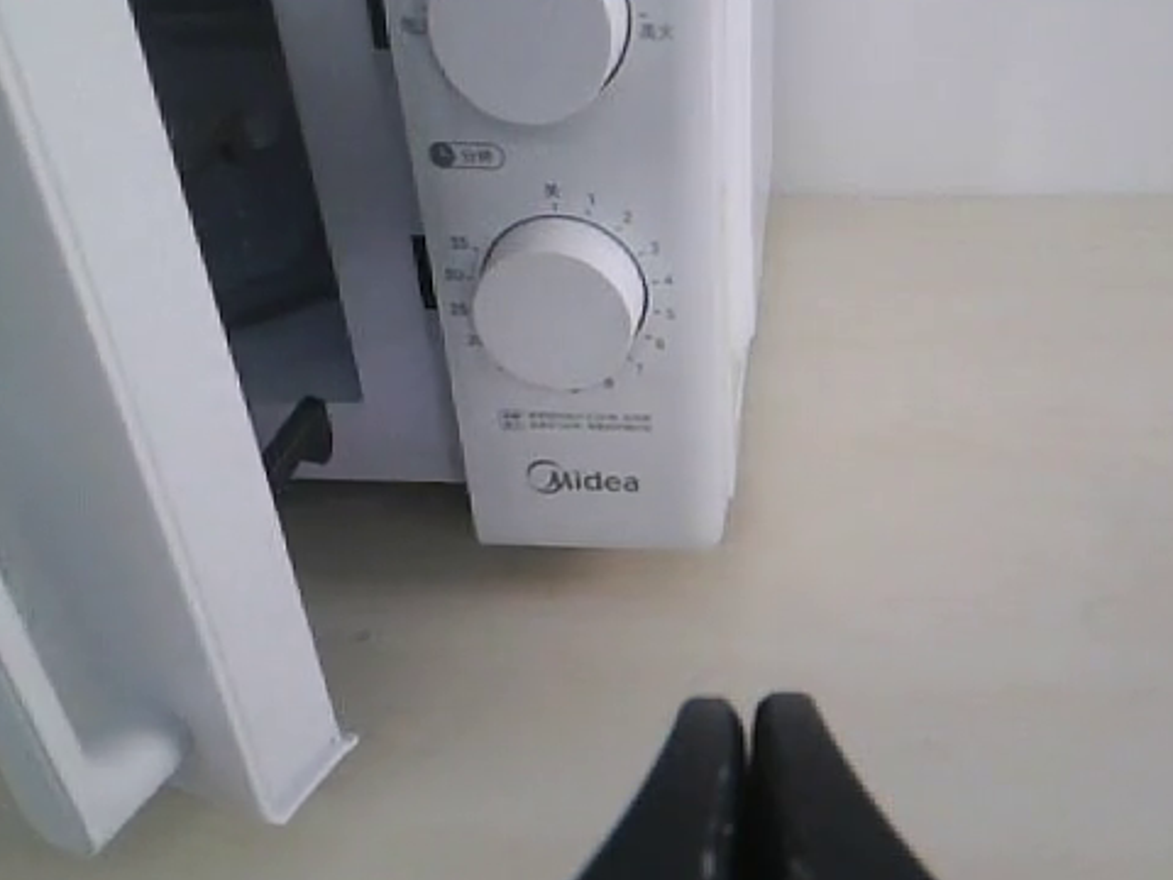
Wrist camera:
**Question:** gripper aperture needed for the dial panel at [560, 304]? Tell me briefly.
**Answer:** About 0.044 m.

